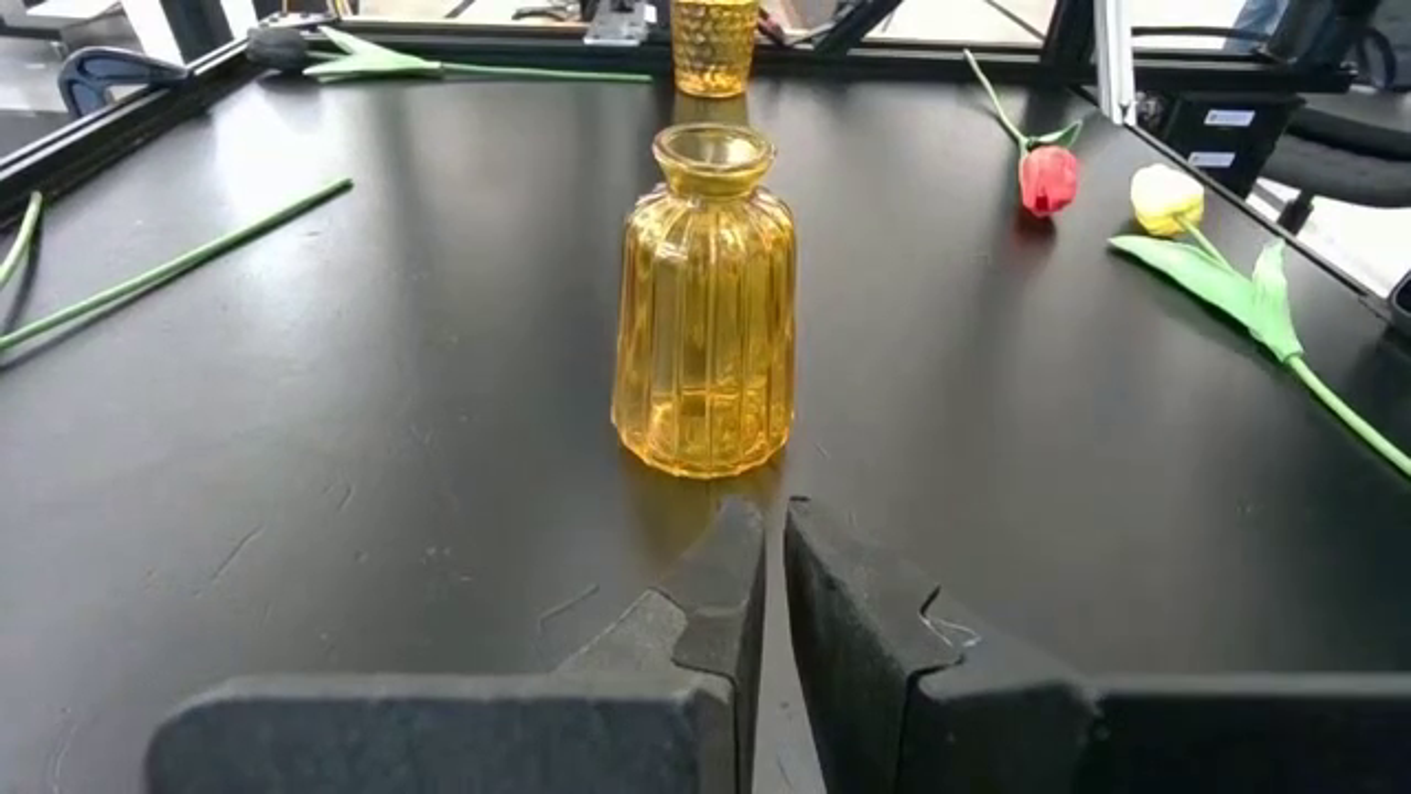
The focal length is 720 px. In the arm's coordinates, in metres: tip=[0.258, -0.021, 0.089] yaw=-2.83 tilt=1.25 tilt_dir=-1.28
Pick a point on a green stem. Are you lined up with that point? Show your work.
Green stem: at (237, 239)
Spot straight below the gripper: below the image
Error right in the image ~ -0.260 m
Error up in the image ~ 0.277 m
Image right, in the arm's axes = (cos(yaw), sin(yaw)) = (cos(-2.83), sin(-2.83)) = (-0.952, -0.307)
Image up, in the arm's axes = (-sin(yaw), cos(yaw)) = (0.307, -0.952)
Move = error right * image right + error up * image up = -0.260 * (-0.952, -0.307) + 0.277 * (0.307, -0.952) = (0.333, -0.184) m
New position = tip + move = (0.258, -0.021) + (0.333, -0.184) = (0.591, -0.205) m
Length of the move = sqrt(0.333**2 + (-0.184)**2) = 0.380 m
Lined up (within 0.02 m)? 0.380 >= 0.02, so no
